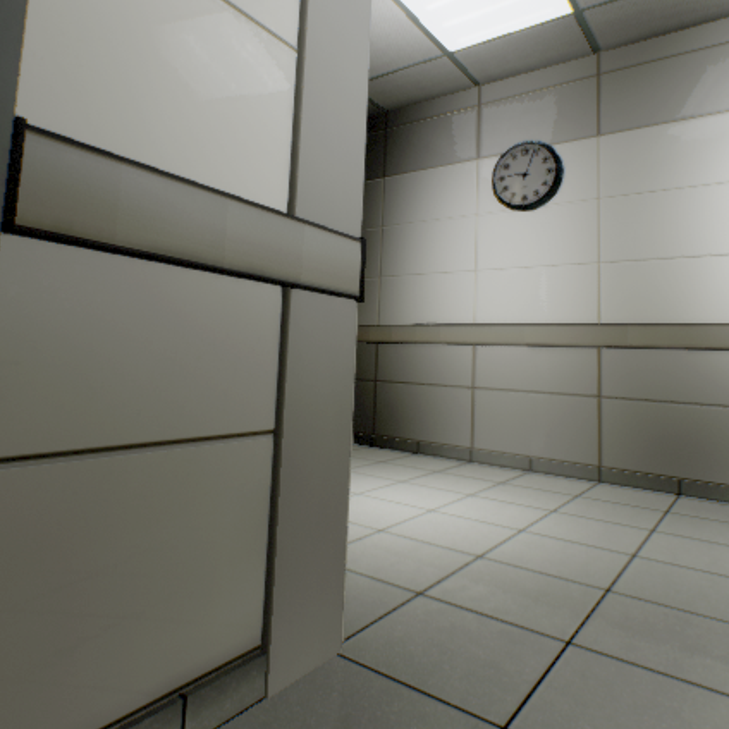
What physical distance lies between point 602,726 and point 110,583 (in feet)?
3.68

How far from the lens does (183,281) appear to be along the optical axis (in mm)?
1145

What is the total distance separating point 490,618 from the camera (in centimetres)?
187

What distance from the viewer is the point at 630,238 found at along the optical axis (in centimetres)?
400

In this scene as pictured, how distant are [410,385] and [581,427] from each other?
151 centimetres

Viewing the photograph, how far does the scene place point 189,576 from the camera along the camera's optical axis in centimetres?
121

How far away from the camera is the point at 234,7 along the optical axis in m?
1.20

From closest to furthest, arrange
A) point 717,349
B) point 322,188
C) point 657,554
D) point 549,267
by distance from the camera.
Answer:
point 322,188
point 657,554
point 717,349
point 549,267

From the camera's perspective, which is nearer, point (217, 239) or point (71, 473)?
point (71, 473)

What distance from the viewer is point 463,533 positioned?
2741 millimetres

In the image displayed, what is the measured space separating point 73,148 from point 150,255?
8.9 inches

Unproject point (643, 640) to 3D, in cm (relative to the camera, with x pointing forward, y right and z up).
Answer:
(178, 84, -81)

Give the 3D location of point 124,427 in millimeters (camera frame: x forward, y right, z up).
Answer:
(1065, -458, -113)

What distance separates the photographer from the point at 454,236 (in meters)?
4.82

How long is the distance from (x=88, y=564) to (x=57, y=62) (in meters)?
0.89

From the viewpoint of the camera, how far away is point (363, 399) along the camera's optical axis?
17.6 ft

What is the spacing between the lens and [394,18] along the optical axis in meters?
3.74

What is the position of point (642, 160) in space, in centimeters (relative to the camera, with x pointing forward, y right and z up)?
(394, 205, 152)

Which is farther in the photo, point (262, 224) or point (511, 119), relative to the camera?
point (511, 119)

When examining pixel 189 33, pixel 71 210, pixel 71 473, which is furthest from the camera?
pixel 189 33

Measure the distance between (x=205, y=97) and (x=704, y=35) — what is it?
164 inches

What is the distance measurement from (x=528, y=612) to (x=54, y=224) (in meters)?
1.80

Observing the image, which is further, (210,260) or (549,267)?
(549,267)
